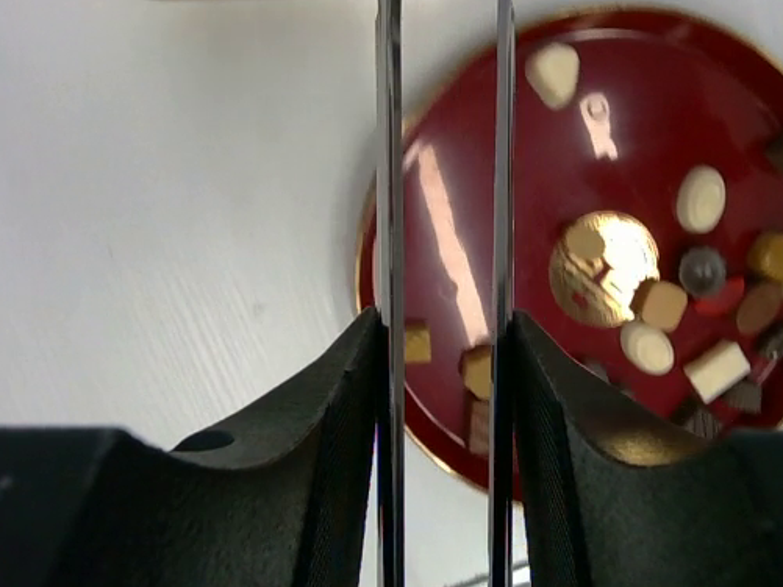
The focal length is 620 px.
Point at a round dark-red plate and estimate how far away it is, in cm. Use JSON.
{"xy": [686, 96], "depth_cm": 36.2}
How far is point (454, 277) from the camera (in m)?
0.363
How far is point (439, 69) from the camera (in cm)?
34.4
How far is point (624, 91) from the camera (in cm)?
35.7
